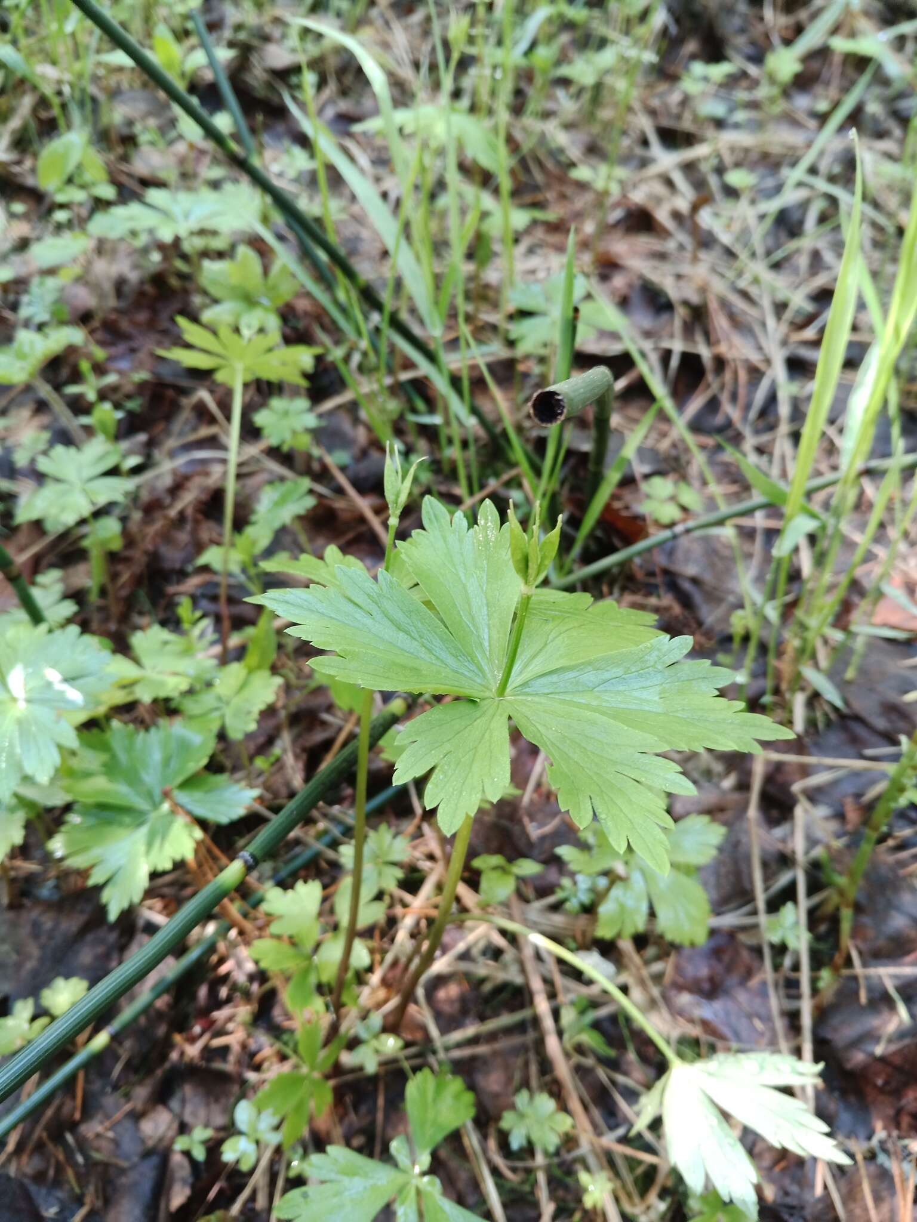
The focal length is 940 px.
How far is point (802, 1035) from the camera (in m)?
0.297
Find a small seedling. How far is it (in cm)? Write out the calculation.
Pixel: (249, 1134)
Endpoints: (236, 1162), (261, 1111)
Size in the image = √((261 - 236)² + (1162 - 1111)²) = 57 px
Real size ≈ 1.6 cm
Distance from the camera = focal length · real size / size in the image = 940 · 1.6 / 57 = 26.4 cm
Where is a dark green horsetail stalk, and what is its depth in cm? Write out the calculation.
Pixel: (574, 406)
Endpoints: (570, 377), (594, 494)
Size in the image = √((594 - 570)² + (494 - 377)²) = 119 px
Real size ≈ 2.9 cm
Distance from the camera = focal length · real size / size in the image = 940 · 2.9 / 119 = 22.9 cm
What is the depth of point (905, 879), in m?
0.318
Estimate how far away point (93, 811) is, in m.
0.283
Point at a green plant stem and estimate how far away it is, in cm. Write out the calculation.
Pixel: (356, 848)
Endpoints: (337, 1012), (368, 690)
Size in the image = √((368 - 337)² + (1012 - 690)²) = 323 px
Real size ≈ 8.4 cm
Distance from the camera = focal length · real size / size in the image = 940 · 8.4 / 323 = 24.4 cm
